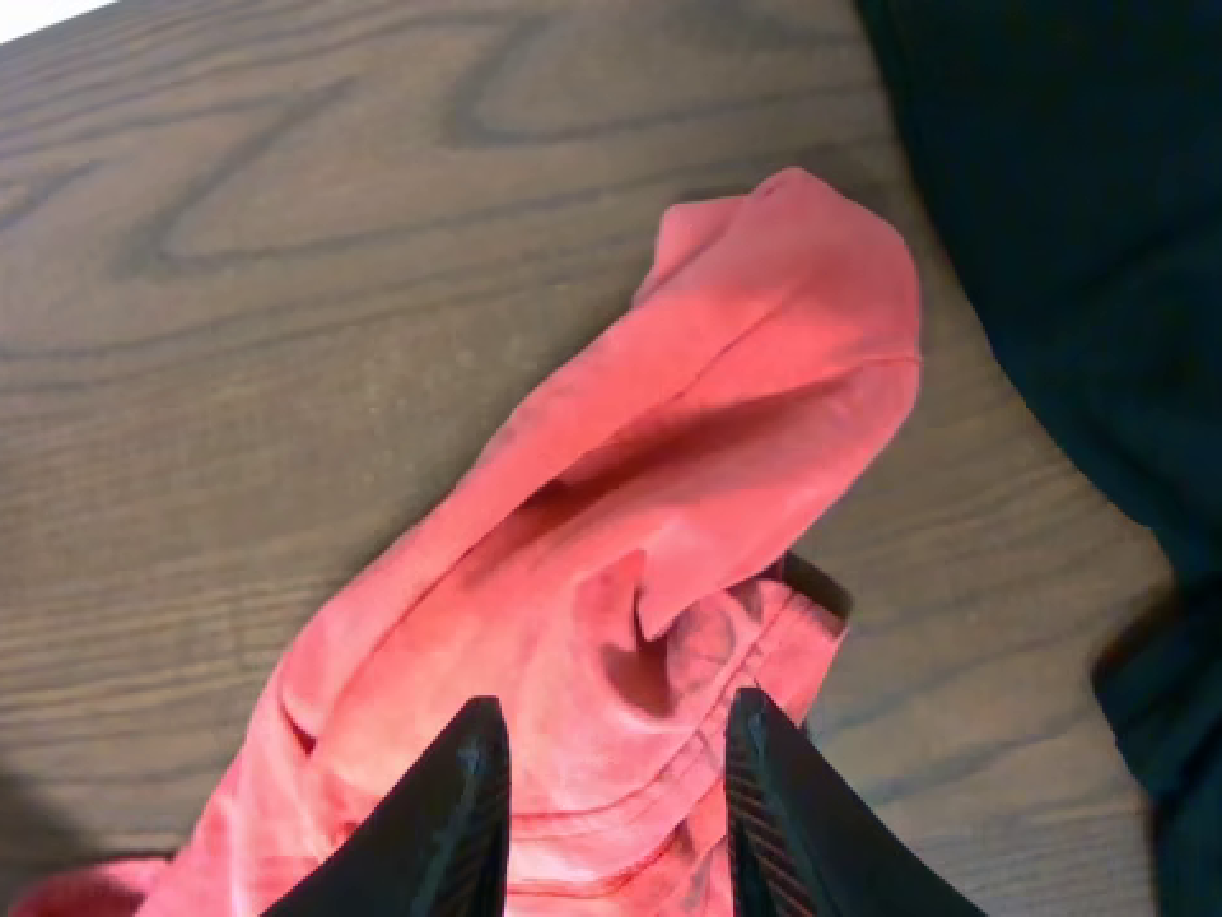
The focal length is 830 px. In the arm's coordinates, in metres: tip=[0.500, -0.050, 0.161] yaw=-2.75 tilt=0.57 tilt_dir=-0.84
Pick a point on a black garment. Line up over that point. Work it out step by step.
Black garment: at (1169, 149)
Going straight down, the gripper lands at: (719, 632)
Error right in the image ≈ 0.130 m
Error up in the image ≈ 0.140 m
Image right, in the arm's axes = (cos(yaw), sin(yaw)) = (cos(-2.75), sin(-2.75)) = (-0.924, -0.382)
Image up, in the arm's axes = (-sin(yaw), cos(yaw)) = (0.382, -0.924)
Move = error right × image right + error up × image up = 0.130 × (-0.924, -0.382) + 0.140 × (0.382, -0.924) = (-0.067, -0.179) m
Goal = tip + move = (0.500, -0.050) + (-0.067, -0.179) = (0.433, -0.229) m
Length of the move = √((-0.067)² + (-0.179)²) = 0.191 m
Lined up to begin with (within 0.02 m)? 0.191 ≥ 0.02, so no
